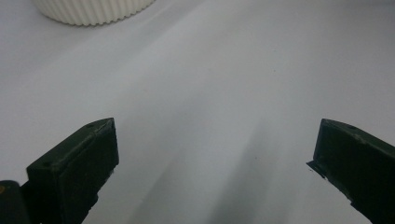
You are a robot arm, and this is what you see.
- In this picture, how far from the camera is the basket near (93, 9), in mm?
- 190mm
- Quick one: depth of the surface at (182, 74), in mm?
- 182mm
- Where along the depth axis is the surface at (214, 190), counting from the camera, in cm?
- 12.8cm
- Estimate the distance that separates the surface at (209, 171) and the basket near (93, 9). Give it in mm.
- 181mm
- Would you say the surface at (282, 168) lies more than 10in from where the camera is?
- No
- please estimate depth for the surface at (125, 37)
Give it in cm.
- 20.6cm
